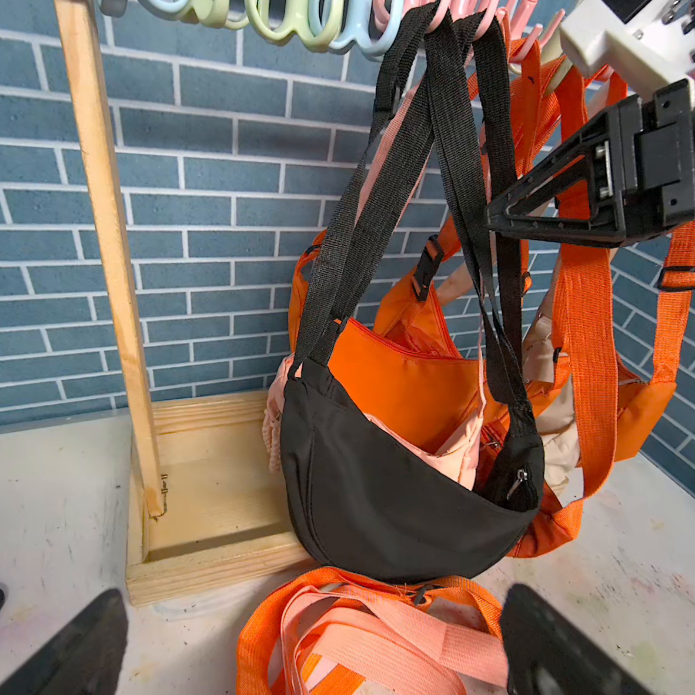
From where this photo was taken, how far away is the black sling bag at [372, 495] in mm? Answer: About 379 mm.
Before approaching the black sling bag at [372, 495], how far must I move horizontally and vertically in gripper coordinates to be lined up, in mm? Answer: 55 mm to the right; 186 mm down.
